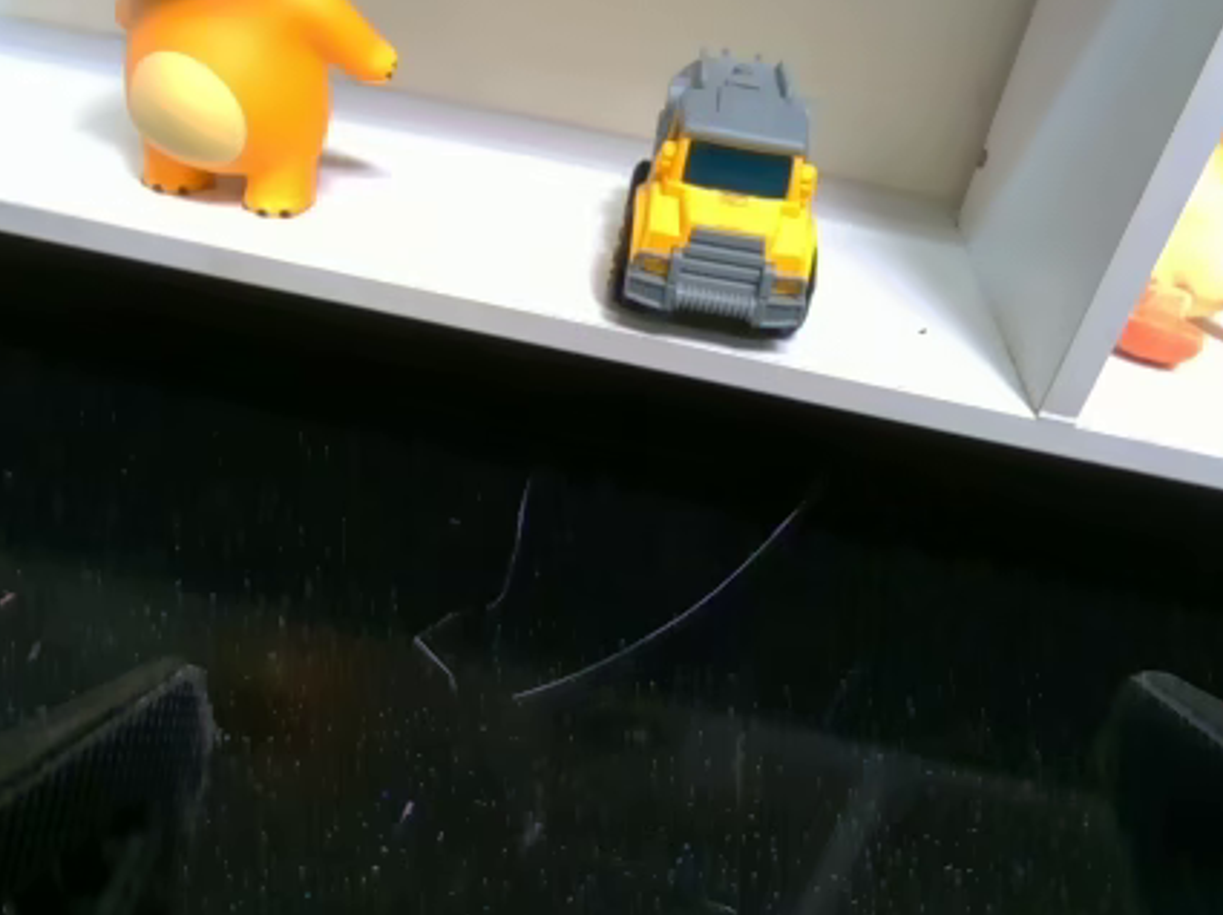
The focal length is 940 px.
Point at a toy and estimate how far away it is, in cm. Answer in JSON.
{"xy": [240, 27], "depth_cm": 29.1}
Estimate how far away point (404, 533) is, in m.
0.336
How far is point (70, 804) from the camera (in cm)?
7.5
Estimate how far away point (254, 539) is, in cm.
32.3
